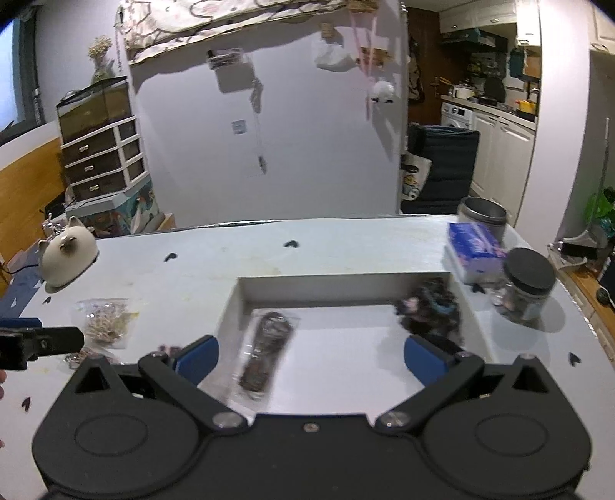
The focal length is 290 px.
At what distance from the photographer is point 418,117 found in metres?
2.801

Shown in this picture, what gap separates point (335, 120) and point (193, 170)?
0.660 meters

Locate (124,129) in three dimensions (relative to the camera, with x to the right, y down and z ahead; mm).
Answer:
(-783, -571, 887)

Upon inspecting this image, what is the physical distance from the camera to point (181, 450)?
4.2 centimetres

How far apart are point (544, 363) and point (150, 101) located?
1.491 meters

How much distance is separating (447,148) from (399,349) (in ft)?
3.745

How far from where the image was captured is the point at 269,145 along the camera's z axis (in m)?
1.105

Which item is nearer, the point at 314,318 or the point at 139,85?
the point at 314,318

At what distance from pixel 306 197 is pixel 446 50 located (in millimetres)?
2821

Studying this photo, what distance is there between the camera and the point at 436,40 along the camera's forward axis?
7.263 ft

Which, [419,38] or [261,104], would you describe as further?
[419,38]

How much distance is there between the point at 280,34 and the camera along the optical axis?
810 millimetres

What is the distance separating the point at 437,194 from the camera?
4.193 ft

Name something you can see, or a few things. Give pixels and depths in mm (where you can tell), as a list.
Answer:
- white open box (346,278): 403 mm
- metal tin (486,215)
- black-lidded jar (529,287): 317 mm
- blue tissue pack (475,246): 421 mm

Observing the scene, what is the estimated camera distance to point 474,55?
215.2 centimetres

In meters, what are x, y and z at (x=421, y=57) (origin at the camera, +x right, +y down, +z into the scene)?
(1.198, -2.321, 2.373)

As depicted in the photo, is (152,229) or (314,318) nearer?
(314,318)

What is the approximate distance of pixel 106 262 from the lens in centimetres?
55.8
